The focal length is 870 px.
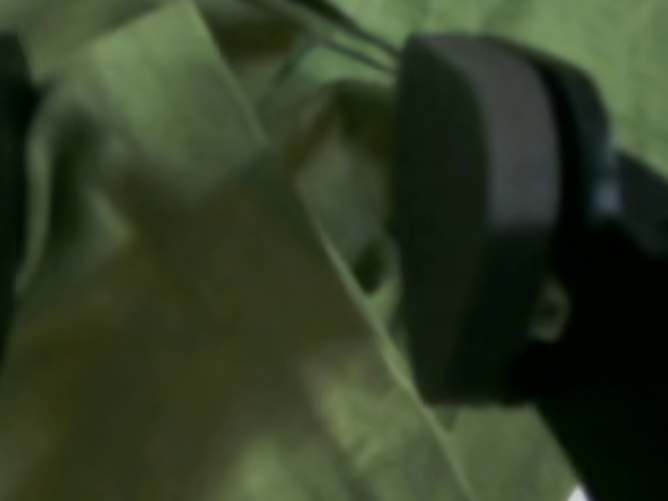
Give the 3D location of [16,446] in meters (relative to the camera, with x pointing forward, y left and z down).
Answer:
(0.129, 0.048, 0.029)

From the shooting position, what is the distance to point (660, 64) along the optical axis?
0.161 meters

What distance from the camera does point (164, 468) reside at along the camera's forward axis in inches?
5.36

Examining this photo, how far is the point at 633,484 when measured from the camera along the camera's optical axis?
8.6 centimetres

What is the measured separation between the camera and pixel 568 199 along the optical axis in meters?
0.085

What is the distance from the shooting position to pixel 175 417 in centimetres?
13.5

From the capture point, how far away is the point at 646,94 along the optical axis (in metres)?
0.160

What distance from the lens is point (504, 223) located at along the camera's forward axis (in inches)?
3.27

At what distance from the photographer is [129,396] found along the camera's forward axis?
5.21 inches

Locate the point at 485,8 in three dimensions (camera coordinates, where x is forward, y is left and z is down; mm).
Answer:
(147, -26, -41)

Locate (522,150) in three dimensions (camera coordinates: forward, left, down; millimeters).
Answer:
(83, -17, -10)

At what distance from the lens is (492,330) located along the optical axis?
8.9 cm
